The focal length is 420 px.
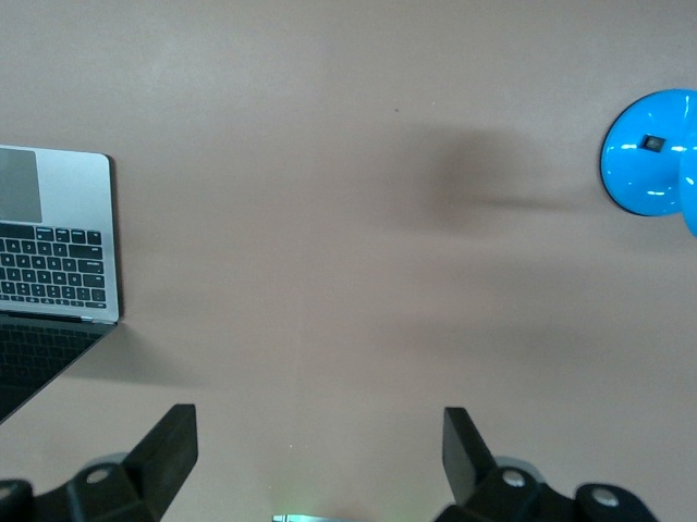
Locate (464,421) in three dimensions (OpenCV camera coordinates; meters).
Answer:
(0.036, 0.050, 0.133)

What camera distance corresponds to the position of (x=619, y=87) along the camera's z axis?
18.30 inches

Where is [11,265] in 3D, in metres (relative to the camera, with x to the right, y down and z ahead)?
(-0.421, 0.004, 0.517)

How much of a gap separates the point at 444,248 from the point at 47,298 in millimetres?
503

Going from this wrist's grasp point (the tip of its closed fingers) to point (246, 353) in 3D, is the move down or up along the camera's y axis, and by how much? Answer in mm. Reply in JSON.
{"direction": "down", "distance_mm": 60}

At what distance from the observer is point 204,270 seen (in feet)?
1.717

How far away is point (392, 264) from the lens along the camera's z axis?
1.704ft

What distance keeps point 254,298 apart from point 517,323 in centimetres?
33.7

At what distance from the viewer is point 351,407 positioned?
57.1 cm

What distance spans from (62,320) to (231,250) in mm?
242

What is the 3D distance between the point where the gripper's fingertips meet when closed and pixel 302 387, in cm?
41.8

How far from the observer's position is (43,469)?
0.602 m

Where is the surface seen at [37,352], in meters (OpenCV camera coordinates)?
(-0.349, 0.100, 0.464)

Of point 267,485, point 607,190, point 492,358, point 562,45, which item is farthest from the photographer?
point 267,485

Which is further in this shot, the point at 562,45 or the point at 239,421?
the point at 239,421

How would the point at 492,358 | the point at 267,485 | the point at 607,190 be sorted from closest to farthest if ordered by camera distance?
the point at 607,190 < the point at 492,358 < the point at 267,485

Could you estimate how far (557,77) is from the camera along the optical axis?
0.463 metres

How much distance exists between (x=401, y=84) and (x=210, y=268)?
1.028 feet

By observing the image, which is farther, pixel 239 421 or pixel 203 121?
pixel 239 421

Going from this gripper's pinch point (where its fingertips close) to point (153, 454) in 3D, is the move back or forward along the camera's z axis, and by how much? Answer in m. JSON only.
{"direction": "back", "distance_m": 0.048}

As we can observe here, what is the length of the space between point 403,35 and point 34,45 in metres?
0.405

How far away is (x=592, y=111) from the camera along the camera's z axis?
47.2 centimetres

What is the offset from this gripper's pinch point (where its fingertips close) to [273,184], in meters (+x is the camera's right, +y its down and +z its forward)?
(-0.080, -0.152, 0.332)

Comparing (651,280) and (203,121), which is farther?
(651,280)

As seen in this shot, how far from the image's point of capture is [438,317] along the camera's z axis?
0.536 metres

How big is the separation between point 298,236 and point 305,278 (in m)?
0.054

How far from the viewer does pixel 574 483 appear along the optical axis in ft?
1.972
